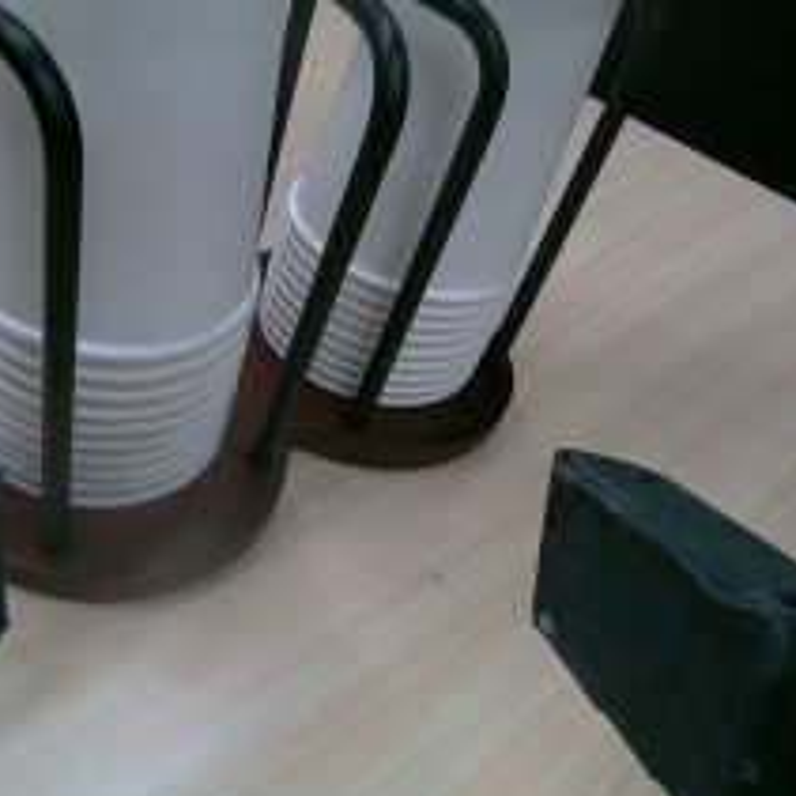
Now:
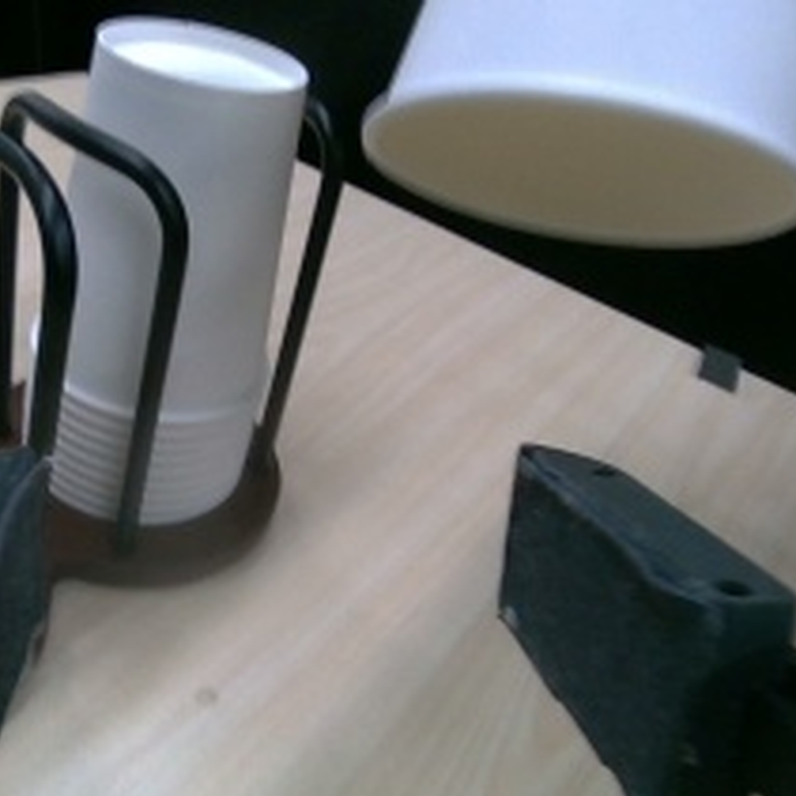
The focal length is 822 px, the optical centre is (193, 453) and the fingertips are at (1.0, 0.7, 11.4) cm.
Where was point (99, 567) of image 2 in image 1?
[332, 440]
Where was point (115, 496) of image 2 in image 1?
[359, 372]
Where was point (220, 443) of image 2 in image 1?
[478, 328]
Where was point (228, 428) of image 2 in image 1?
[488, 313]
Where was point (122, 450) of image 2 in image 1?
[377, 324]
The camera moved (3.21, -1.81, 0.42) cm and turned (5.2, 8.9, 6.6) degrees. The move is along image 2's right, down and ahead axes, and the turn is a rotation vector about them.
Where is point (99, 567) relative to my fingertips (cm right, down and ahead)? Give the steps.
In image 1: (332, 440)
Lens distortion: small
Without the rotation = (332, 440) rotated by (-5.2, -8.9, -6.6) degrees = (205, 506)
Parallax in x = 205 - 99 = 106 px
Pixels from centre = 205 - 193 = 12 px
Depth = (focal length * move right - pixels from centre * move ahead) / parallax = (822 * 3.21 - 12 * 0.42) / 106 = (2638.62 - 5.04) / 106 = 2633.58 / 106 = 24.8 cm
Right of the camera = (x - centre x) * depth / focal length = (99 - 193) * 24.8 / 822 = -2.8 cm
Down from the camera = (y - centre y) * depth / focal length = (567 - 453) * 24.8 / 822 = 3.4 cm
Offset = (right, down, depth) - fingertips = (-2.8, 3.4, 24.8) - (1.0, 0.7, 11.4) = (-3.8, 2.7, 13.4) cm
Between the fingers? no
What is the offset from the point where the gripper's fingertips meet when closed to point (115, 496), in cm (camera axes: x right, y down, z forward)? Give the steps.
In image 1: (359, 372)
Lens distortion: small
Without the rotation = (359, 372) rotated by (-5.2, -8.9, -6.6) degrees = (223, 437)
Parallax in x = 223 - 115 = 108 px
Pixels from centre = 223 - 193 = 30 px
Depth = (focal length * move right - pixels from centre * move ahead) / parallax = (822 * 3.21 - 30 * 0.42) / 108 = (2638.62 - 12.6) / 108 = 2626.02 / 108 = 24.3 cm
Right of the camera = (x - centre x) * depth / focal length = (115 - 193) * 24.3 / 822 = -2.3 cm
Down from the camera = (y - centre y) * depth / focal length = (496 - 453) * 24.3 / 822 = 1.3 cm
Offset = (right, down, depth) - fingertips = (-2.3, 1.3, 24.3) - (1.0, 0.7, 11.4) = (-3.3, 0.6, 12.9) cm
Between the fingers? no
